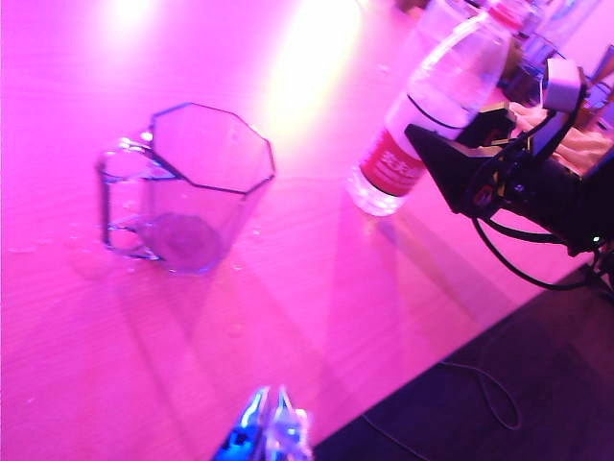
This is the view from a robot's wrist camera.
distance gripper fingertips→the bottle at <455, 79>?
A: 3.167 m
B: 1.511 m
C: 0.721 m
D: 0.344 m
D: 0.344 m

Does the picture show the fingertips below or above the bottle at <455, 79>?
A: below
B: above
A: below

